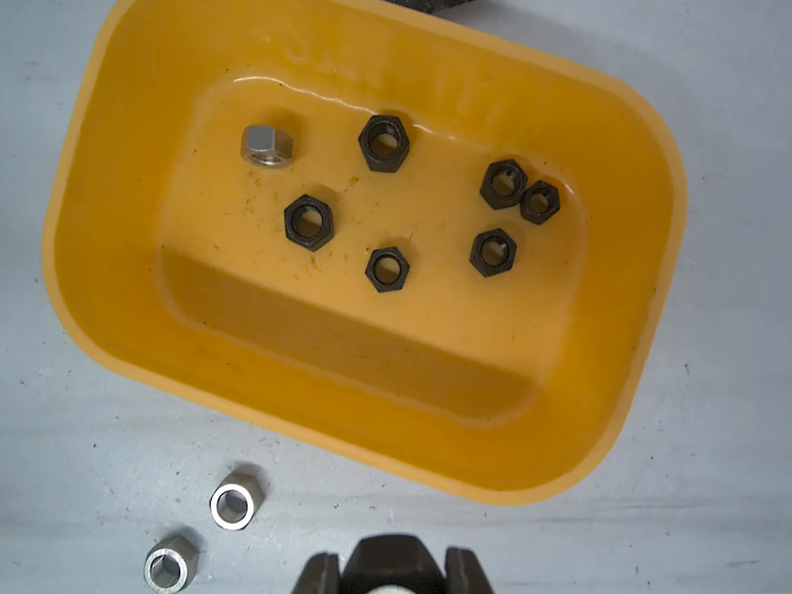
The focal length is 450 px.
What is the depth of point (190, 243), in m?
0.24
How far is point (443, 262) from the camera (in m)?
0.24
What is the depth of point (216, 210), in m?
0.24
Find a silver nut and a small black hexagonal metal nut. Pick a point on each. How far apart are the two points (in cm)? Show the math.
Silver nut: pixel (268, 144), depth ≈ 22.0 cm
Small black hexagonal metal nut: pixel (384, 139), depth ≈ 23.9 cm
Difference across the image ≈ 5.7 cm
Depth difference = 23.9 - 22.0 = 1.9 cm
Straight-line distance = sqrt(difference across the image^2 + depth difference^2) = sqrt(5.7^2 + 1.9^2) = 6.0 cm
